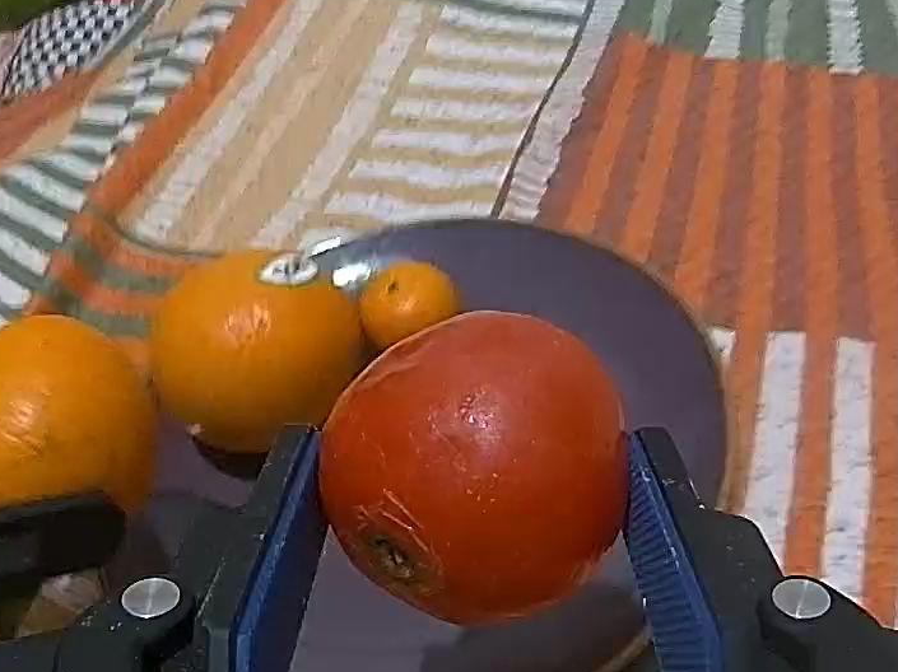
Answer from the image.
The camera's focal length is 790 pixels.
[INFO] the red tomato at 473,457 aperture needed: 44 millimeters
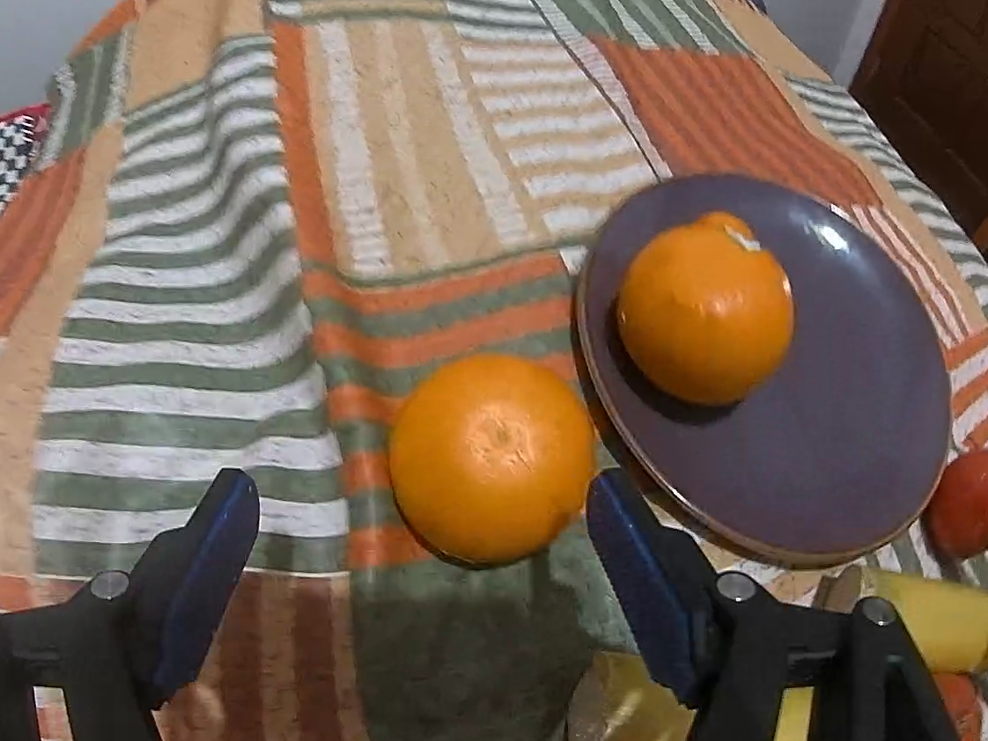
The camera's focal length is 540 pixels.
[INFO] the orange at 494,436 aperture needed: 60 millimeters
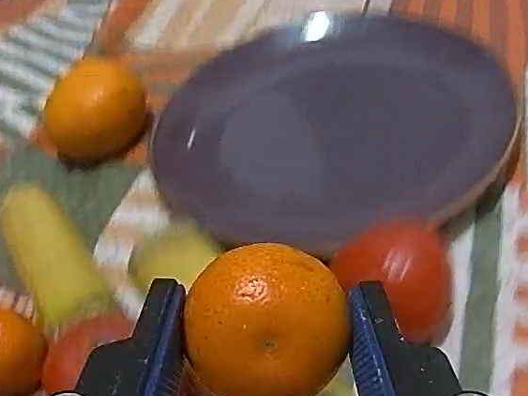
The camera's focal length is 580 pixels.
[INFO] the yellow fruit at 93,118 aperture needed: 65 millimeters
